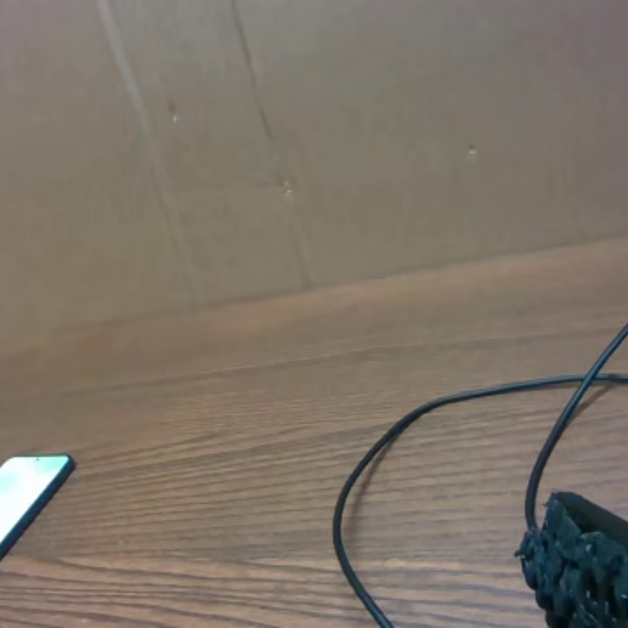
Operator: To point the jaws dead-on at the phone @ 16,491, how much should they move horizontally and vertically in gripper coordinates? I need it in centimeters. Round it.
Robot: It's 20 cm to the left and 24 cm down in the gripper's frame.
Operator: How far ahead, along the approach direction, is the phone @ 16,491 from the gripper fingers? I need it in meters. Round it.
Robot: About 0.27 m.
